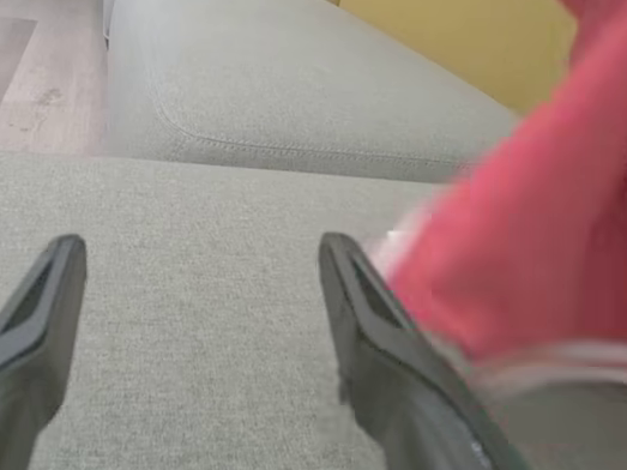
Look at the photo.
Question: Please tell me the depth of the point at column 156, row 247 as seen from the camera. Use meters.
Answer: 0.309 m

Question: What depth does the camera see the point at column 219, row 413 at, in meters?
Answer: 0.226 m

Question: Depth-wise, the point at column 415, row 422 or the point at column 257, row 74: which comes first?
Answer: the point at column 415, row 422

